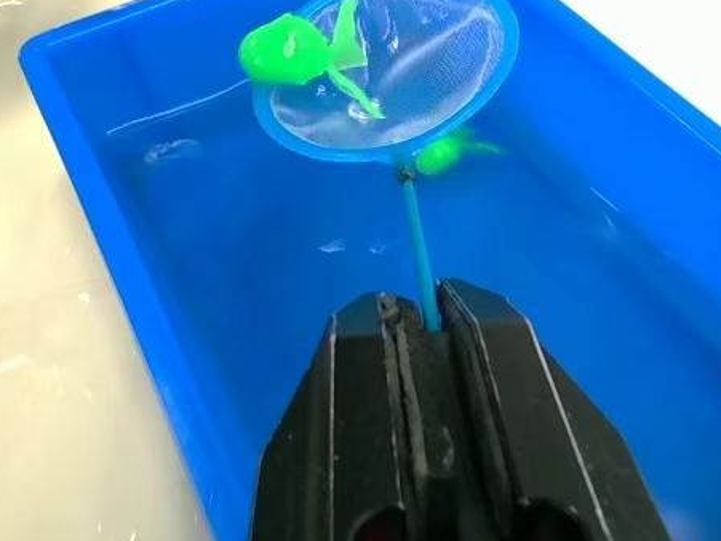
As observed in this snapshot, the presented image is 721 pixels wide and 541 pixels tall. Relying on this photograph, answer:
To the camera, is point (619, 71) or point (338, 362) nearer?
point (338, 362)

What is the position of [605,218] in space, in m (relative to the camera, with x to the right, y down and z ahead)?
(0.097, -0.021, 0.248)

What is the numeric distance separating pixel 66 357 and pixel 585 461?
9.64 inches

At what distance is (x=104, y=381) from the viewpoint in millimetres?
250

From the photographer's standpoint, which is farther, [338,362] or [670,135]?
[670,135]

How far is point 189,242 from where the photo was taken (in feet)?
0.874

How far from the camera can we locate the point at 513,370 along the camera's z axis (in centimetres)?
6.5

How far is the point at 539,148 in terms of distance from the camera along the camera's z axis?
0.268m

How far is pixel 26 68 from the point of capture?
9.83 inches

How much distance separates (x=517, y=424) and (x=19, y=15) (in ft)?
1.492

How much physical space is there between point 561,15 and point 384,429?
0.220 meters

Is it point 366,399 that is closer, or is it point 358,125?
point 366,399

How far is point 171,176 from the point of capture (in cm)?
28.7

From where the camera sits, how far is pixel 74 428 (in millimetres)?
241

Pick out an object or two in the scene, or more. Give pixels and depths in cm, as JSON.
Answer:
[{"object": "green toy fish", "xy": [294, 48], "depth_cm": 18.8}]

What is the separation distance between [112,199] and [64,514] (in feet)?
0.371

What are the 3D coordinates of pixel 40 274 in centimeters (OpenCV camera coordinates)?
(-14.1, 0.2, 28.0)

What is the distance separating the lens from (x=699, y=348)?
0.218 m
